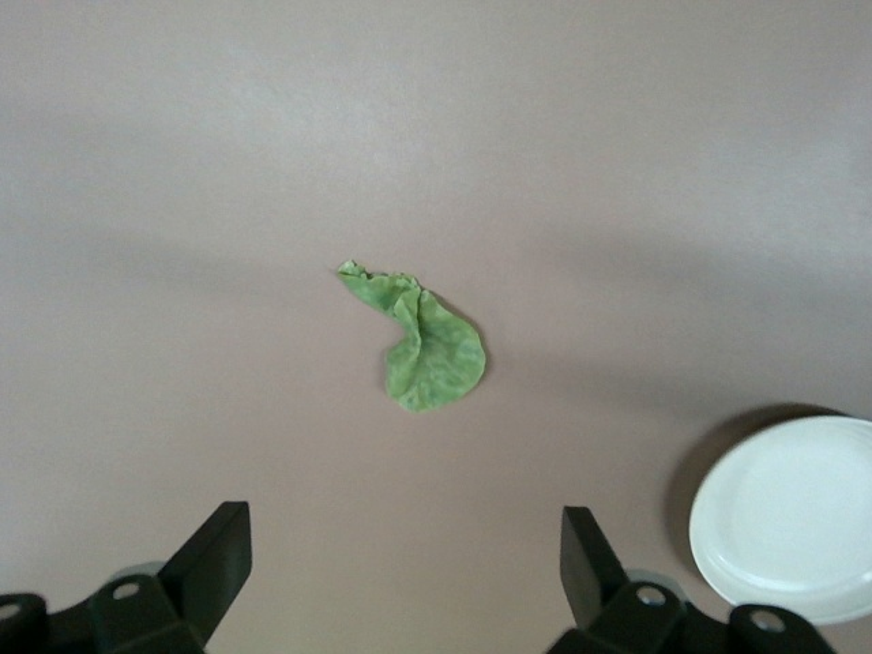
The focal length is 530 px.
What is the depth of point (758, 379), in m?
0.435
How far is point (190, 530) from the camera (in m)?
0.538
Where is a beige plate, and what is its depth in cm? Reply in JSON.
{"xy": [797, 518], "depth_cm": 45.2}
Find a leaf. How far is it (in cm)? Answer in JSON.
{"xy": [425, 352], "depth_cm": 45.3}
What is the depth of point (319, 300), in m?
0.459
